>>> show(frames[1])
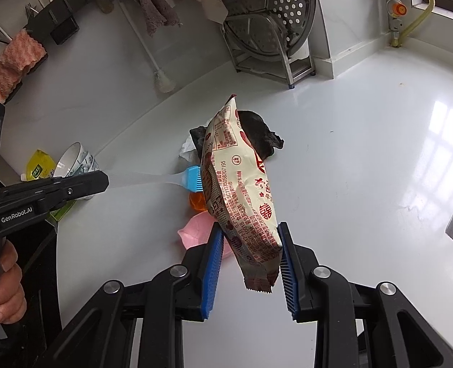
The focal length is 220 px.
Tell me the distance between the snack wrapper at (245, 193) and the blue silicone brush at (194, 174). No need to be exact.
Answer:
6 inches
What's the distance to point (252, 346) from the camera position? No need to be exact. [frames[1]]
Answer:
7 inches
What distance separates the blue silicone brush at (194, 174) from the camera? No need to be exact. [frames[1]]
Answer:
10 inches
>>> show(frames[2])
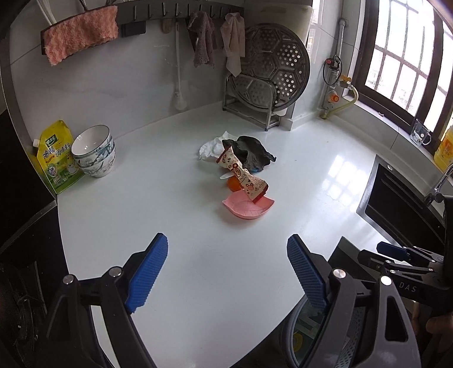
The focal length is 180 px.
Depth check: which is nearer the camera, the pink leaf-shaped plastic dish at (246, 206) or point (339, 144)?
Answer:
the pink leaf-shaped plastic dish at (246, 206)
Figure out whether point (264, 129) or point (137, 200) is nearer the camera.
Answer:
point (137, 200)
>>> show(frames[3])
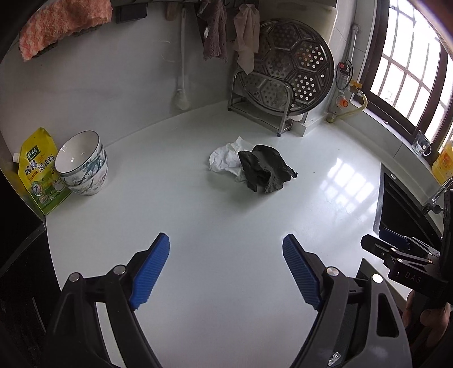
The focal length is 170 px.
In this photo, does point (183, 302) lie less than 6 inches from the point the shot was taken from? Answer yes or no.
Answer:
no
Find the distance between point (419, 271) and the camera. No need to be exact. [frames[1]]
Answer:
6 inches
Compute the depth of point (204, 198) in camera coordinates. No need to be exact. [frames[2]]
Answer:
15 inches
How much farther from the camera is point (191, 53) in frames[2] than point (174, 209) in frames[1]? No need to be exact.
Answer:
5 inches
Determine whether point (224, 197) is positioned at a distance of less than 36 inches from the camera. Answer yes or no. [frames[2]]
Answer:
yes
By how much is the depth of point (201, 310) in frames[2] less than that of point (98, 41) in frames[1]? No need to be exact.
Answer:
6 inches
